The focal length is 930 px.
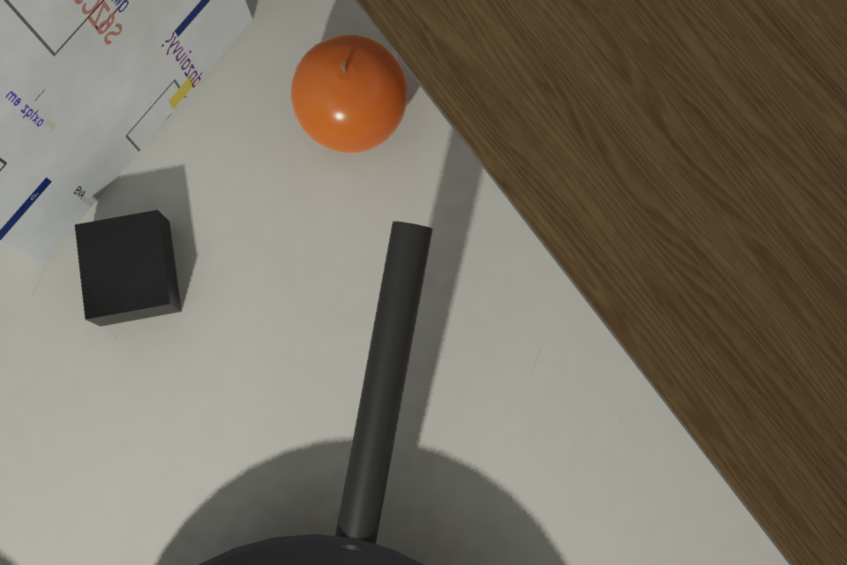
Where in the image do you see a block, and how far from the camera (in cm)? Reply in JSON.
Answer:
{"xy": [127, 268], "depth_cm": 53.0}

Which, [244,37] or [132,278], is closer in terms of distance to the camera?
[132,278]

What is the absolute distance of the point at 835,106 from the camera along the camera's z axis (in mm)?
1416

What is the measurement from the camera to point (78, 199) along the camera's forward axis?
1.788ft

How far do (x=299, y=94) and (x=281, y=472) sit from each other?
0.215 m

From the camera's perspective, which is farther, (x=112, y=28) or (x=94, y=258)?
(x=94, y=258)

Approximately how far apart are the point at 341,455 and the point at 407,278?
12.0cm

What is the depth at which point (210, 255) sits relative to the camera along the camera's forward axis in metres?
0.557

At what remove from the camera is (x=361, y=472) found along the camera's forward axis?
0.481 meters

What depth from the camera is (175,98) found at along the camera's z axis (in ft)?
1.859

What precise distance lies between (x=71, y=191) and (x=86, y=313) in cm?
7.1

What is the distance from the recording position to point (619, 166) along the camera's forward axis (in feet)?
4.586

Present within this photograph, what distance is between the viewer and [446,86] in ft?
4.678

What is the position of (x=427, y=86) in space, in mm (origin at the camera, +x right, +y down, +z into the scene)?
(6, -302, 1426)

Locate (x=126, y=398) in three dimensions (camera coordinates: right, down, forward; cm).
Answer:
(-17.3, 6.8, 54.0)

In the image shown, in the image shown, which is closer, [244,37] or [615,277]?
[244,37]

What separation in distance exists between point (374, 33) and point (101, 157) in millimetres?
185

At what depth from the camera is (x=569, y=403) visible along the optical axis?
0.538m
